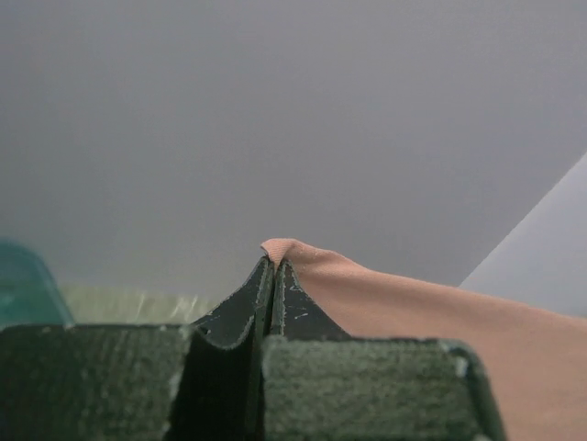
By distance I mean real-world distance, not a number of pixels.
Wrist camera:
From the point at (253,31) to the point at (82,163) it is 309 mm.
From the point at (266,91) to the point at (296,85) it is 46 mm.
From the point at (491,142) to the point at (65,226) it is 782 mm.
